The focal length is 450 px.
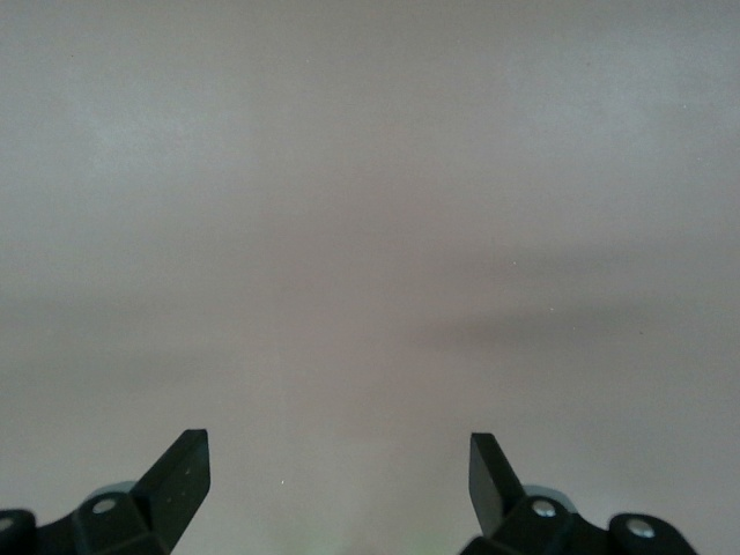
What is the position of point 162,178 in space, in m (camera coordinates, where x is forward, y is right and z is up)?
(0.516, -0.244, 0.117)

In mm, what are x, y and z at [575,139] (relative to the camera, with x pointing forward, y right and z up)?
(524, 238, 165)

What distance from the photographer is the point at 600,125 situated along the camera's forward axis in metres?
0.521

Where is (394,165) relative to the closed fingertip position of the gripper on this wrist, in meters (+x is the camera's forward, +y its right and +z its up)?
(0.359, 0.036, 0.192)

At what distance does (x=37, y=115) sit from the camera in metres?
0.496

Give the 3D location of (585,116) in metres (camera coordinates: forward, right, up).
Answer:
(0.518, 0.248, 0.190)

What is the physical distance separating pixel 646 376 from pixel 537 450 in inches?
6.97

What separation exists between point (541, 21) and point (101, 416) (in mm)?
721

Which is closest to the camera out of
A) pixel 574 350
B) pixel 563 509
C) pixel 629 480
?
pixel 563 509

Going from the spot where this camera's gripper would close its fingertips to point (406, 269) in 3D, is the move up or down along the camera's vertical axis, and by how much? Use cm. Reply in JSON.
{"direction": "up", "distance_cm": 7.1}

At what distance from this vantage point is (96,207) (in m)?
0.521

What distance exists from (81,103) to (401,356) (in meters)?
0.475

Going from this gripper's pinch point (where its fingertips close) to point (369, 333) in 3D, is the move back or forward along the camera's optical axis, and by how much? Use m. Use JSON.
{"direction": "forward", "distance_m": 0.403}

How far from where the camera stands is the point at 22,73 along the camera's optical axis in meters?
0.486

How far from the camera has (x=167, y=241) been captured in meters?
0.532

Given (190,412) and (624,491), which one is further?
(624,491)

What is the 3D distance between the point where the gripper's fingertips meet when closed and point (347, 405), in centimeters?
43.8

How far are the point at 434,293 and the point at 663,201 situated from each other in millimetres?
301

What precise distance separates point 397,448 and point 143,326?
364 millimetres

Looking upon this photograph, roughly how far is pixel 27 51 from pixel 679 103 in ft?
2.414

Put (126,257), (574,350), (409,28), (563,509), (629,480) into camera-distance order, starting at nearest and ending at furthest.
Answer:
(563,509)
(409,28)
(126,257)
(574,350)
(629,480)

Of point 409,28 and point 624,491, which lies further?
point 624,491

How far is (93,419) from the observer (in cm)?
57.9

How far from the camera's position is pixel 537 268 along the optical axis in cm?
55.6

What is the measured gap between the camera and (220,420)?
0.587 m

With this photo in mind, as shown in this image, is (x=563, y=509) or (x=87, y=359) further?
(x=87, y=359)

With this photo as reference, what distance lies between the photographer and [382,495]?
62.1cm
